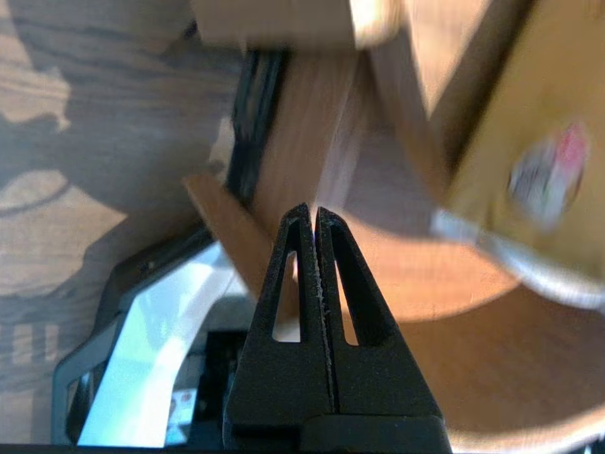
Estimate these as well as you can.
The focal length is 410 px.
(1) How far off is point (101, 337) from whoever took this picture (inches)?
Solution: 20 inches, roughly.
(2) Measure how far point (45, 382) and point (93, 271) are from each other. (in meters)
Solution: 0.24 meters
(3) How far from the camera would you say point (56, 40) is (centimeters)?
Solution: 54 centimeters, roughly.
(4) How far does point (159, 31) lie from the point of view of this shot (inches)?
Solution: Depth: 24 inches.
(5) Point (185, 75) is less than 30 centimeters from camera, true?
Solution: no
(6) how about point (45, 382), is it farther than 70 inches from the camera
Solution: no
